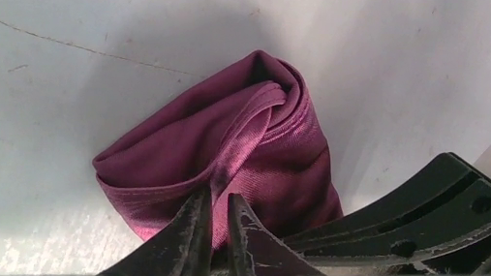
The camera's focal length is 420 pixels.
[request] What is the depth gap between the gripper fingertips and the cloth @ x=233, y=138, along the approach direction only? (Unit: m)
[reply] 0.013 m.
